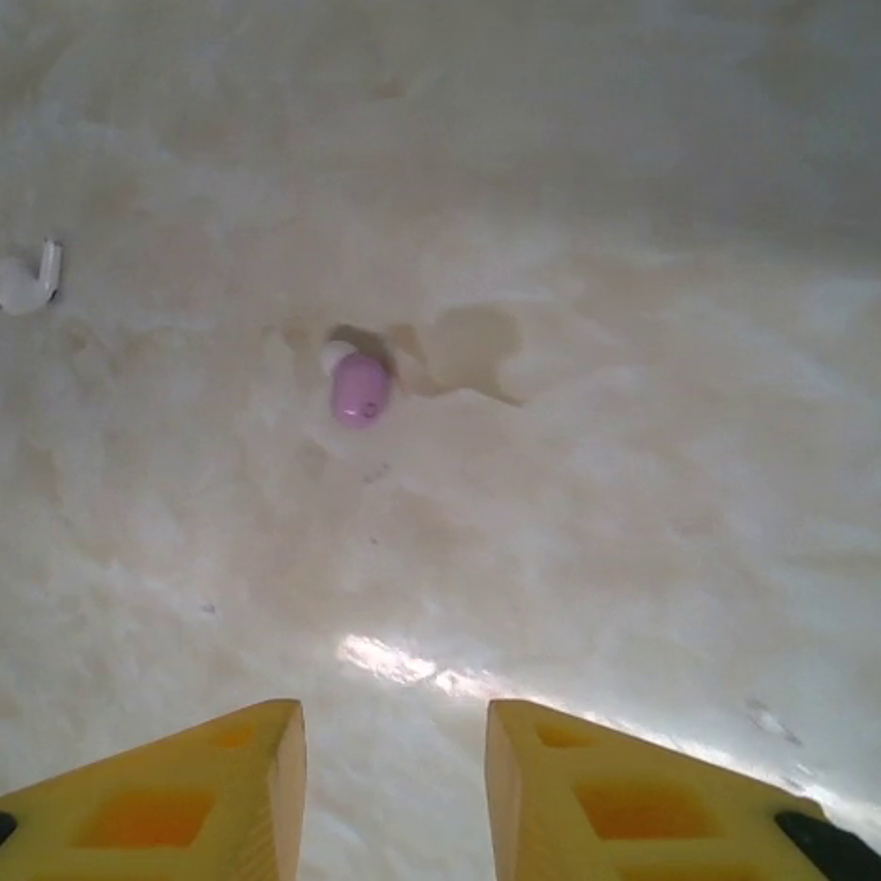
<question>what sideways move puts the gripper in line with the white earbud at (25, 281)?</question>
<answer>left by 13.5 cm</answer>
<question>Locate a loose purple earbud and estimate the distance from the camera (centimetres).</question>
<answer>(358, 388), 21.5 cm</answer>
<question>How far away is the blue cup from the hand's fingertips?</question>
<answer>no blue cup visible</answer>
